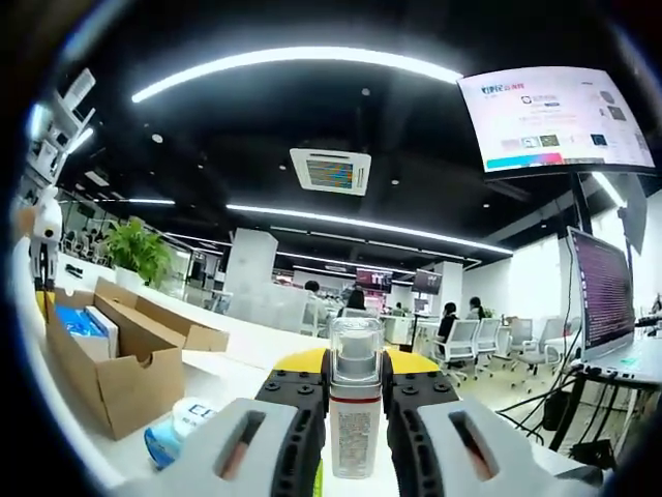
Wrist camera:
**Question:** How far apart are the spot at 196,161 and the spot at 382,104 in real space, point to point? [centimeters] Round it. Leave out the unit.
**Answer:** 287

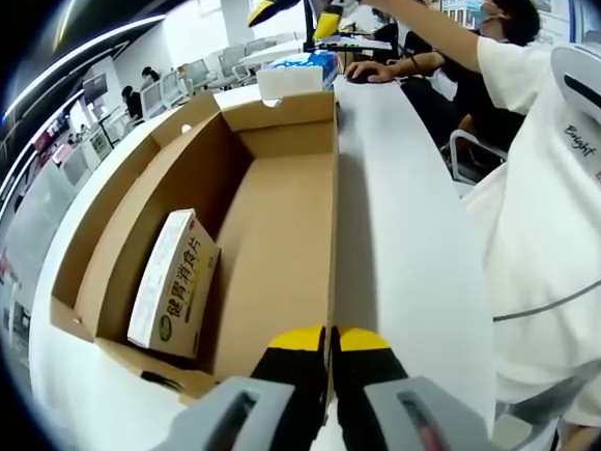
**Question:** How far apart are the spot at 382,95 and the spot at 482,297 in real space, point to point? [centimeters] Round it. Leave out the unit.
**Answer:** 49

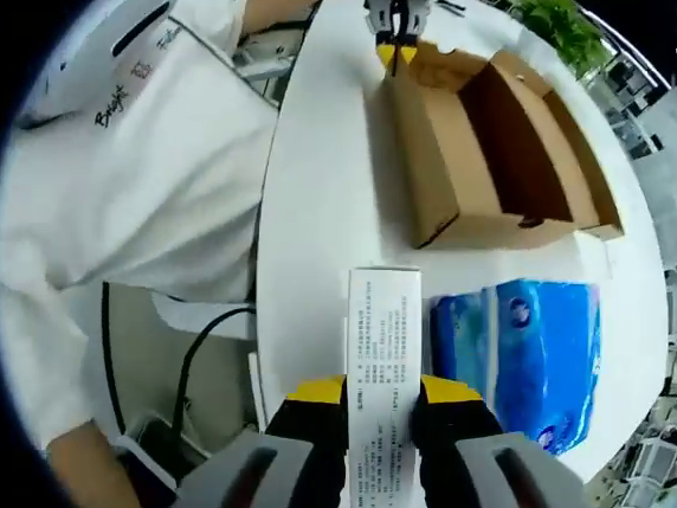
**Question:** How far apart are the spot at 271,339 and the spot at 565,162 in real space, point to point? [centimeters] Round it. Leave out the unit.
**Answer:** 41

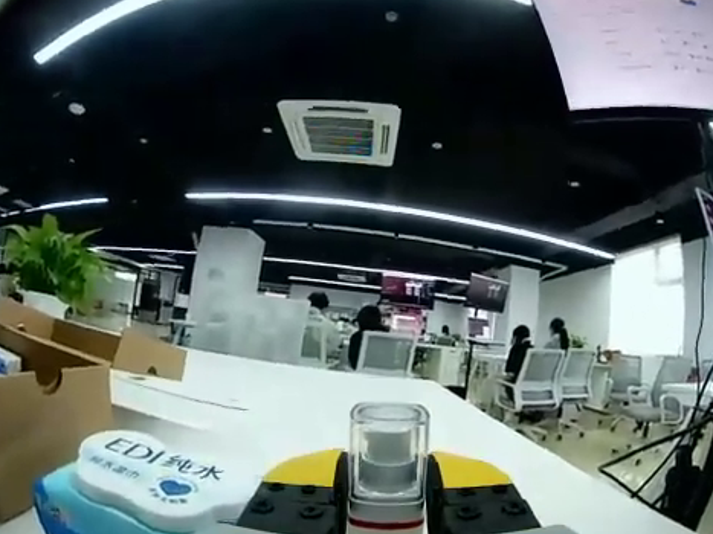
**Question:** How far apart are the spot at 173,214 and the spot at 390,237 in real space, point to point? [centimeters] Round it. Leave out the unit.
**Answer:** 350

